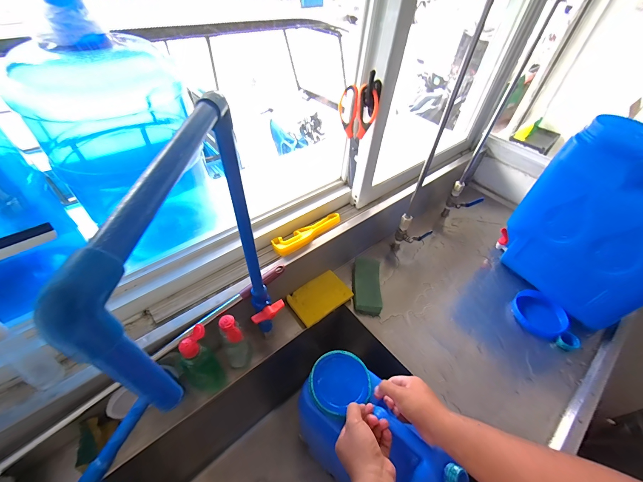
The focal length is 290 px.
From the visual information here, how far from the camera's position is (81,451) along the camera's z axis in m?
0.47

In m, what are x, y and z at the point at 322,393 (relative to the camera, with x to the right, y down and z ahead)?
(0.002, 0.291, 0.545)

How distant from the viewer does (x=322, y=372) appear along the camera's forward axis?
57.8 cm

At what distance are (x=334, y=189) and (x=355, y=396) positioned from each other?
501 mm

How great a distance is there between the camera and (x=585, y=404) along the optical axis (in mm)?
588

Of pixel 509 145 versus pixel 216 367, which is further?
pixel 509 145

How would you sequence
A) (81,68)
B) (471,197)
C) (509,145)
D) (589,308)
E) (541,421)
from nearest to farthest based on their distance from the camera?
(81,68) < (541,421) < (589,308) < (509,145) < (471,197)

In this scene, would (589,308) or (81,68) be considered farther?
(589,308)

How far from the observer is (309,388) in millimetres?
564

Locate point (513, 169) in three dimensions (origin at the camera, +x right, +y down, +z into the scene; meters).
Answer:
(0.690, -0.257, 1.028)

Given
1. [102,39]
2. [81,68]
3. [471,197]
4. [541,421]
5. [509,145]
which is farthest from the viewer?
[471,197]

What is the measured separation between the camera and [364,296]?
727 millimetres

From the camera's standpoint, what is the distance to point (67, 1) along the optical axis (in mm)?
382

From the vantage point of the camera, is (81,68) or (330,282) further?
(330,282)

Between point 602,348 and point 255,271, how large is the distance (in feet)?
2.67

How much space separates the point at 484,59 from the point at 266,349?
1152mm

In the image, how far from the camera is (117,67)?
1.759 feet

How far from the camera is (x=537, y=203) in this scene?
0.69 m

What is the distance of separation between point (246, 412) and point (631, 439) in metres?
1.49

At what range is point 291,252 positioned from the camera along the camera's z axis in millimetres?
651

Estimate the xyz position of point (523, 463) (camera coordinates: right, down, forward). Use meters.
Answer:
(0.255, 0.281, 0.361)

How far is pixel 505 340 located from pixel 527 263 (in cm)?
21.8

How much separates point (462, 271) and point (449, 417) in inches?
19.24
